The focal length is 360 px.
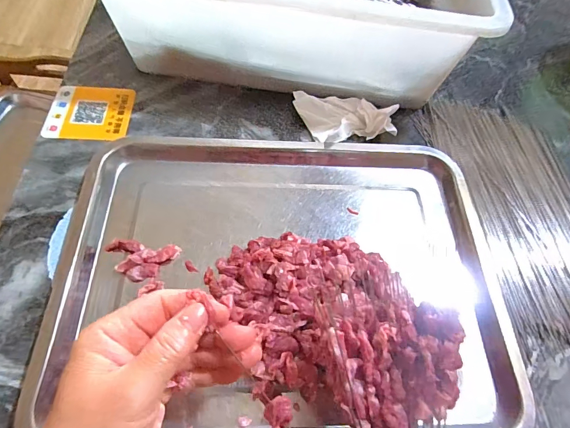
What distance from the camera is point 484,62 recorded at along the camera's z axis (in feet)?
1.788

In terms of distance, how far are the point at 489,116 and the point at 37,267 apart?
54.2 centimetres

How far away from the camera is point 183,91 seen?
45.6cm

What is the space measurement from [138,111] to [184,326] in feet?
1.032

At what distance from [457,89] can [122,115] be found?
1.438 feet

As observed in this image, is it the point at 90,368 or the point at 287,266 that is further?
the point at 287,266

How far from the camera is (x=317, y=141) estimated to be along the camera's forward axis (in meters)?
0.418

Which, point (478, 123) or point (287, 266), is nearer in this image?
point (287, 266)

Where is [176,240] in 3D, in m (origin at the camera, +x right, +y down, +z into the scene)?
(-0.105, 0.026, 0.350)

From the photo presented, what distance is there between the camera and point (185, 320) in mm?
211

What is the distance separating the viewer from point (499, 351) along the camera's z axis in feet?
1.020

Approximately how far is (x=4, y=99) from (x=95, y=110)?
0.303 metres

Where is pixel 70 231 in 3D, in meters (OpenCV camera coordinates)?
(-0.202, 0.017, 0.340)

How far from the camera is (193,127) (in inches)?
16.71

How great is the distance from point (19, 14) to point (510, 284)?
231.9 centimetres

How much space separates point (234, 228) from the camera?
0.364 m

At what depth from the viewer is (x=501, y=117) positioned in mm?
473

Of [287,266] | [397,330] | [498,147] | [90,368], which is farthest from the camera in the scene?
[498,147]

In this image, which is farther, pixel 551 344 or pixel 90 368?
pixel 551 344

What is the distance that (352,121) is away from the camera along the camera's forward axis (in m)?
0.430

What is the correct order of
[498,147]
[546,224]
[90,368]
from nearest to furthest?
[90,368] → [546,224] → [498,147]

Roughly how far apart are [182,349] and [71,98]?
0.369 m

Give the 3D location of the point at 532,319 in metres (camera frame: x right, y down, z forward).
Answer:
(0.231, 0.098, 0.337)
